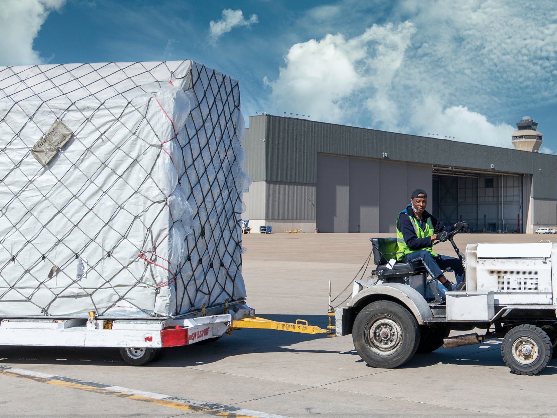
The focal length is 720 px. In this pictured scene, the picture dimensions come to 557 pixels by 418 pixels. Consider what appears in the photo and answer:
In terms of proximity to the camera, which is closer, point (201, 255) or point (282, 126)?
point (201, 255)

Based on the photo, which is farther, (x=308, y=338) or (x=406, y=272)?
(x=308, y=338)

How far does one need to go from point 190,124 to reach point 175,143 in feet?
1.74

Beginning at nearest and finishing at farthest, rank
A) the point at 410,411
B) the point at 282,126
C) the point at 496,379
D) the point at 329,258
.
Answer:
the point at 410,411, the point at 496,379, the point at 329,258, the point at 282,126

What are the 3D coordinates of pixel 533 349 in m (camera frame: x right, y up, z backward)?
(2.50, -1.39, -7.20)

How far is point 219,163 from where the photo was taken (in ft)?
28.8

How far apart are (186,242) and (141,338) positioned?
1.14 metres

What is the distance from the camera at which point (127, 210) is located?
24.7ft

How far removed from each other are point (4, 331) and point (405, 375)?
4.24 meters

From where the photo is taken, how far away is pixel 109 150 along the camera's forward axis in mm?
7661

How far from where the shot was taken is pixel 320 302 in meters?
14.3

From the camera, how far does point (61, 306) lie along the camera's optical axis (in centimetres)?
764

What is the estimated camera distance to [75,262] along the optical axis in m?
7.64

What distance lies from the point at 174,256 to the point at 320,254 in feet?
87.0

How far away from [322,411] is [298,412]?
0.21 metres

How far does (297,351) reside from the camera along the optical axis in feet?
29.4

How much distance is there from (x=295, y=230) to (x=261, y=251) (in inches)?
1215

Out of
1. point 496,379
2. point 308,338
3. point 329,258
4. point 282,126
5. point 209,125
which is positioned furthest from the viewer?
point 282,126

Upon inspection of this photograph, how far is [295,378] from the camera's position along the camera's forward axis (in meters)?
7.23

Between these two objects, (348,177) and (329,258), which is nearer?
(329,258)

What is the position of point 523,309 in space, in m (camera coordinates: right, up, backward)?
(2.43, -1.00, -7.26)

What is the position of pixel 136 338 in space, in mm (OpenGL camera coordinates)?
(-1468, -1329, -7383)

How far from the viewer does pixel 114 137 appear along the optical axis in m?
7.66
